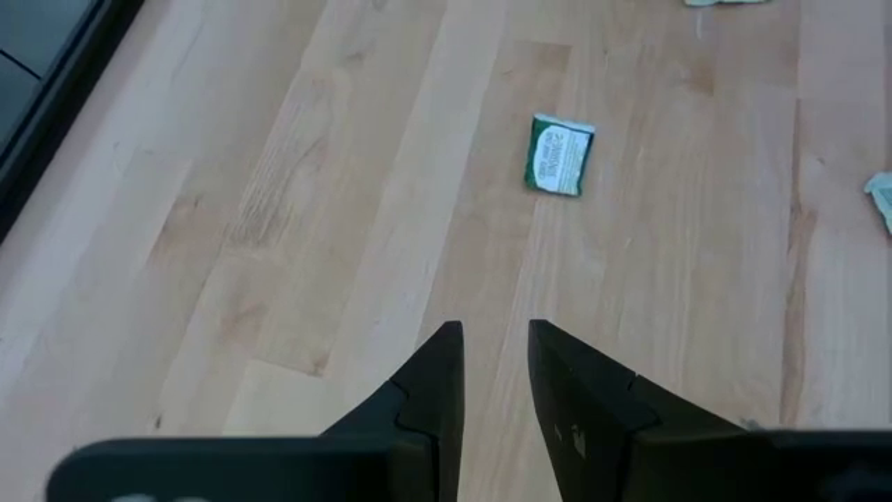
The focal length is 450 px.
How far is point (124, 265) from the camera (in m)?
0.289
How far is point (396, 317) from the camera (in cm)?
25.7
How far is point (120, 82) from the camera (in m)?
0.343
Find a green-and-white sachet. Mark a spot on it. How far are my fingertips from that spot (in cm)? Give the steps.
Where the fingertips would meet: pixel (491, 335), depth ≈ 11.0 cm
Green-and-white sachet: pixel (559, 154), depth ≈ 27.7 cm
Ahead = object depth − fingertip depth = 27.7 − 11.0 = 16.7 cm
Right of the fingertips ≈ 5.8 cm
Down from the fingertips ≈ -8.2 cm
Straight-line distance = √(ahead² + right² + down²) = √(16.7² + 5.8² + (-8.2)²) = 19.5 cm
